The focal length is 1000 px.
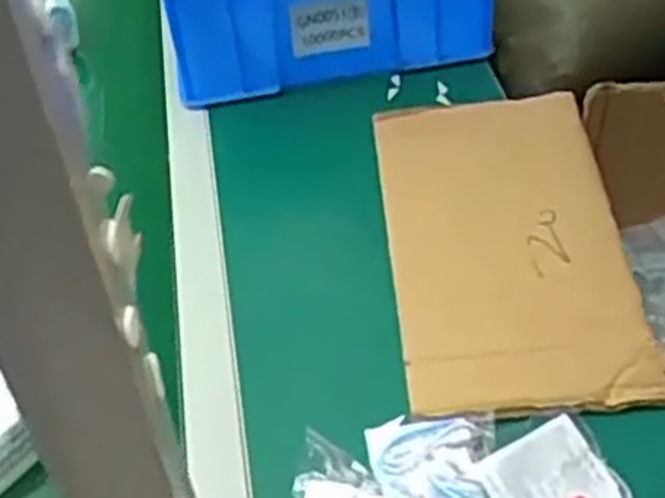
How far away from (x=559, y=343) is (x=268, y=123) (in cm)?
41.4

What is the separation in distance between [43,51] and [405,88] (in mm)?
791

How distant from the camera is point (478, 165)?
857 millimetres

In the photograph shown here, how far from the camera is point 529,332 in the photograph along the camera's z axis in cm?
75.0

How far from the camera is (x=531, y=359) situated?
0.741m

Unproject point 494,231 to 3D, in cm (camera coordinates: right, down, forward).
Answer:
(13.2, -1.5, 81.9)

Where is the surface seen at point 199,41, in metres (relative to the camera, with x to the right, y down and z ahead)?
(-0.133, -0.208, 0.988)

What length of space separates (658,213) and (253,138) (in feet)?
1.394

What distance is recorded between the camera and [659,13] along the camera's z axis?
227.3cm

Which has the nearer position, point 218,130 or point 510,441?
point 510,441

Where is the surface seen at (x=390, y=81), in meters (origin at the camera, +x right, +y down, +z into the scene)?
(0.059, -0.172, 1.017)

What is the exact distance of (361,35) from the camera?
1007 millimetres

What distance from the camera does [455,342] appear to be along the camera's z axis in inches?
29.20

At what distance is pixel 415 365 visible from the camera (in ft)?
2.433

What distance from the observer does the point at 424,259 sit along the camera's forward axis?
77.6 cm

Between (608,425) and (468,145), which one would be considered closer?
(608,425)

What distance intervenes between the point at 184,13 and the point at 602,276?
472 millimetres

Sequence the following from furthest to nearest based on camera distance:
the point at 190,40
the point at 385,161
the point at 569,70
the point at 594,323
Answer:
the point at 569,70
the point at 190,40
the point at 385,161
the point at 594,323

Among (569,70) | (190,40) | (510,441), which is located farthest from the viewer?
(569,70)

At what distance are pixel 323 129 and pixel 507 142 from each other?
0.727ft

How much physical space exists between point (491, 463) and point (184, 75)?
21.47 inches

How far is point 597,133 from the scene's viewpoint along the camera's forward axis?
0.947 m

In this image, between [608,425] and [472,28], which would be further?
[472,28]
